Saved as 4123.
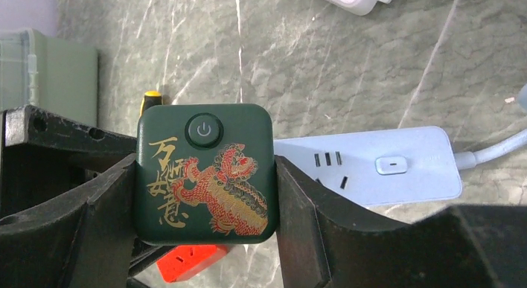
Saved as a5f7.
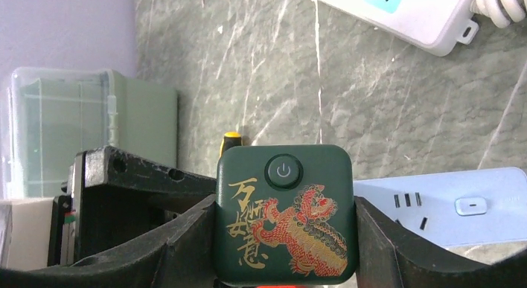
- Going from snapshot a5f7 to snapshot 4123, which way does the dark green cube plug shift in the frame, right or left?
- left
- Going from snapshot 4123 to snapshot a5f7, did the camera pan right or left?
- left
